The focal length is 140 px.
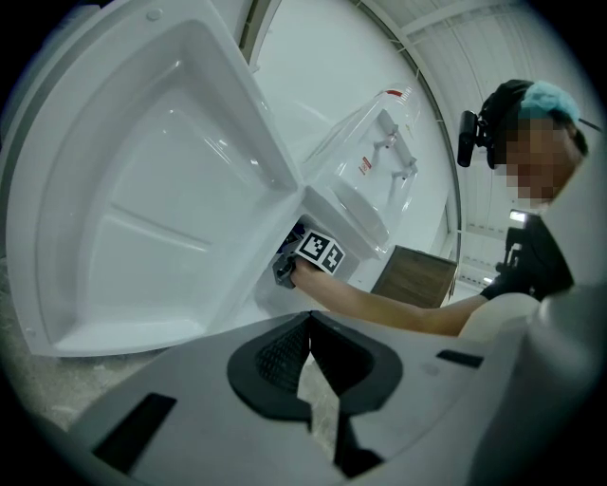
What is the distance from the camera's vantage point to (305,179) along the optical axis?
0.789 feet

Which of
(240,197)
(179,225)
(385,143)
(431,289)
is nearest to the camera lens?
(179,225)

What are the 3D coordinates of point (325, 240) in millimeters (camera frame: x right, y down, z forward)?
(42, -2, 290)

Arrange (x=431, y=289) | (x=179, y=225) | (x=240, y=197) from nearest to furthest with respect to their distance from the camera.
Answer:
(x=179, y=225) < (x=240, y=197) < (x=431, y=289)

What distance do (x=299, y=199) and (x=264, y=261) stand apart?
0.441 feet

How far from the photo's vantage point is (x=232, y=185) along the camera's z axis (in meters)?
0.175

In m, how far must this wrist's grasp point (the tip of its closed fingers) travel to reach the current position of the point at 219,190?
0.178

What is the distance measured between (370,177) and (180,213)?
1.302ft

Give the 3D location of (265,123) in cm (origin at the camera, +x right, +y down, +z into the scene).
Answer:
(-4.3, -12.7, 12.6)

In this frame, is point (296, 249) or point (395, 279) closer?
point (296, 249)

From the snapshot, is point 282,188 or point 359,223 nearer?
point 282,188

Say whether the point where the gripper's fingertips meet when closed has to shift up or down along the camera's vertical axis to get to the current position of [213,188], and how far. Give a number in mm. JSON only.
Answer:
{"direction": "up", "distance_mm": 121}

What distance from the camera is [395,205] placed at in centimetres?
39.3

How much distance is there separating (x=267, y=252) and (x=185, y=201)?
0.164m

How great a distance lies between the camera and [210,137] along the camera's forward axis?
0.117 meters

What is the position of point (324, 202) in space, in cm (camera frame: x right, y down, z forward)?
(3.7, -7.4, 26.4)

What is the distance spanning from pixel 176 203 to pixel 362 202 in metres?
0.295

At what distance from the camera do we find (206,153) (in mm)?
126

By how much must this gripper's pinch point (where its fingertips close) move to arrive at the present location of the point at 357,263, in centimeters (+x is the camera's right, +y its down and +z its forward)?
(14.1, 1.0, 28.4)

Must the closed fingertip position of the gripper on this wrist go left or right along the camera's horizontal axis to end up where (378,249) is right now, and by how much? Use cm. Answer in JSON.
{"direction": "right", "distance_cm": 18.8}

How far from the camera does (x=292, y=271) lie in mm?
316

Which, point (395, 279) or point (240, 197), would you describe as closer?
point (240, 197)

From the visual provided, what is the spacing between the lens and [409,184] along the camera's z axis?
396 mm

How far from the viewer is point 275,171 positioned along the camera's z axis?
19.9cm

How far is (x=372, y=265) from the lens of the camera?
34.66 inches

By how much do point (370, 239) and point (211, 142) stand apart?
35.1 centimetres

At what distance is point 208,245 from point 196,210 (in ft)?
0.182
